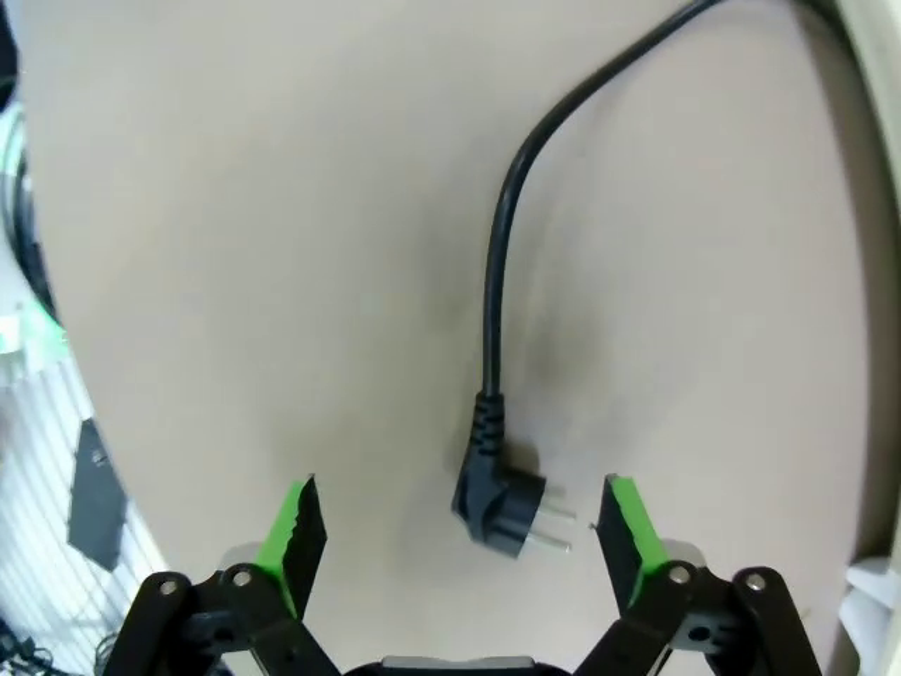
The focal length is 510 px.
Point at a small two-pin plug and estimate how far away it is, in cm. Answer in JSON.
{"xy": [499, 499], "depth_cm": 19.3}
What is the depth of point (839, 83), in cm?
17.5
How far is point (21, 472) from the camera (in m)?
0.378
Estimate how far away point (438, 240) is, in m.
0.197
